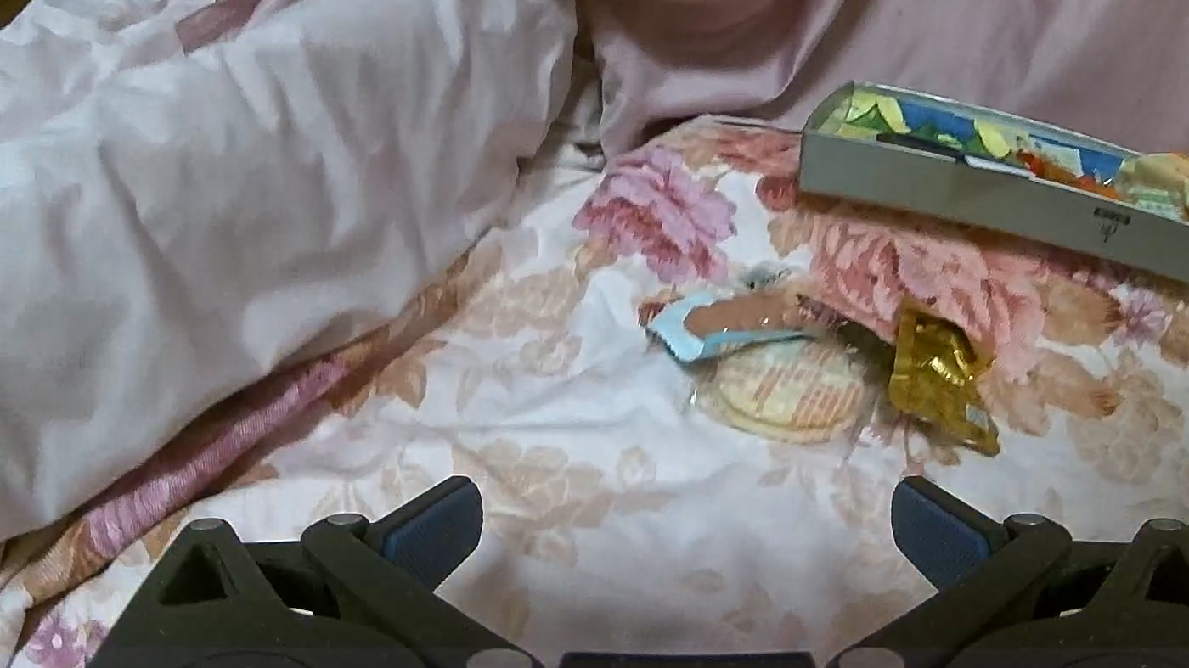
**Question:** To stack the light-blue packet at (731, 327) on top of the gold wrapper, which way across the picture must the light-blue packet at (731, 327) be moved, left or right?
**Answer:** right

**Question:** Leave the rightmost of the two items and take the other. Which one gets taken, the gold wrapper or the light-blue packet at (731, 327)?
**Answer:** the light-blue packet

